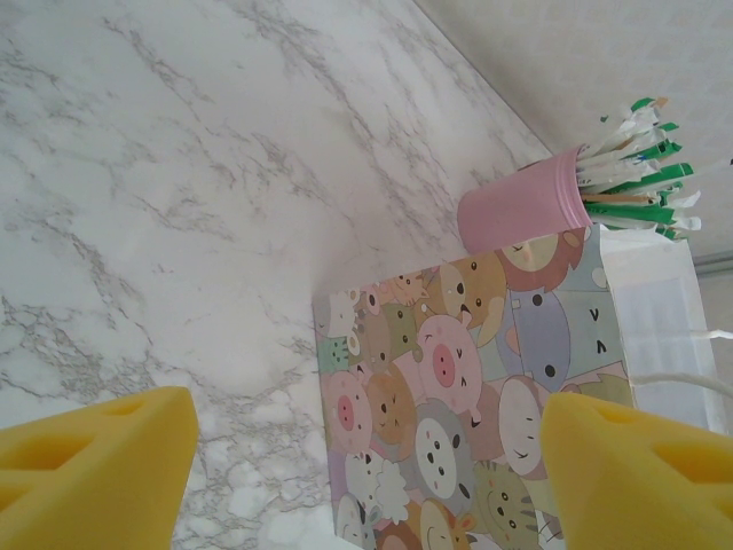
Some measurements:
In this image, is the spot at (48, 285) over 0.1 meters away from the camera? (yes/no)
Yes

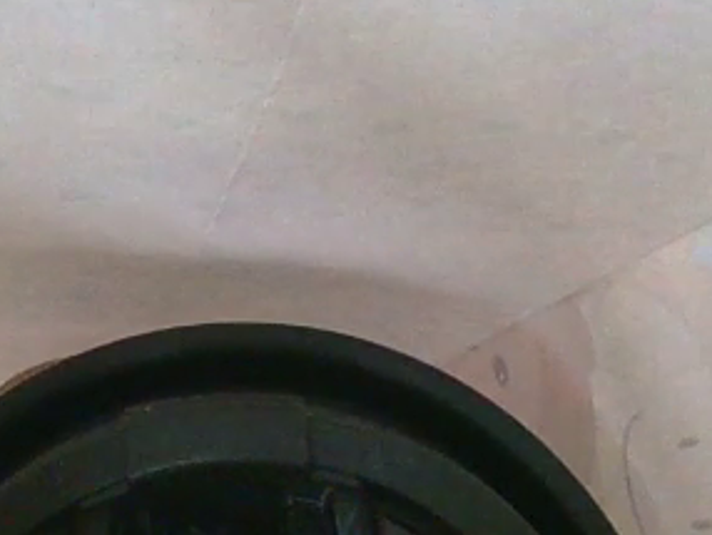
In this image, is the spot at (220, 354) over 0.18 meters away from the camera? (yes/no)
No

